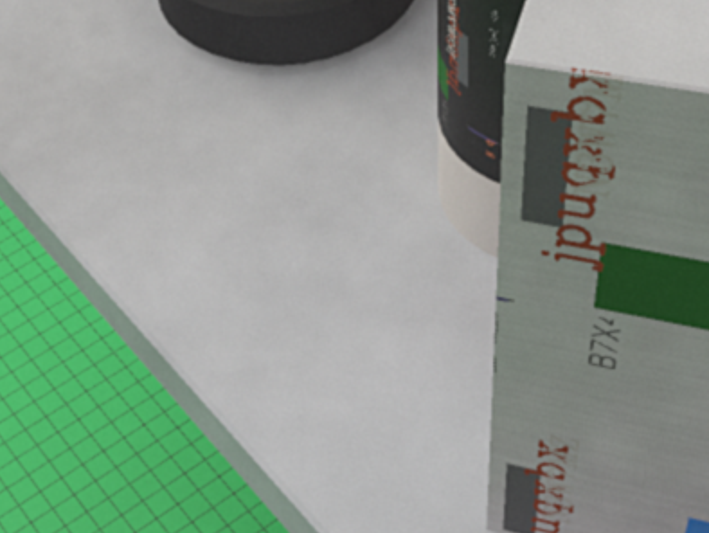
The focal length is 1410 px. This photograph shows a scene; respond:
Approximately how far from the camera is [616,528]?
0.44 m

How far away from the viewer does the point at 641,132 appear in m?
0.32

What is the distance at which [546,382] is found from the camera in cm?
39.6

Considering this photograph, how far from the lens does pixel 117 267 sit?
21.39 inches

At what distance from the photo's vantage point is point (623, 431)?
15.85 inches

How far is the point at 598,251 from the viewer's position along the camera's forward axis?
0.35 metres

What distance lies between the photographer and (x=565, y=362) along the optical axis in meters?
0.39

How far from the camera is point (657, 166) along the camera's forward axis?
324mm

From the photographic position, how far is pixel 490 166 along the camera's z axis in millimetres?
505
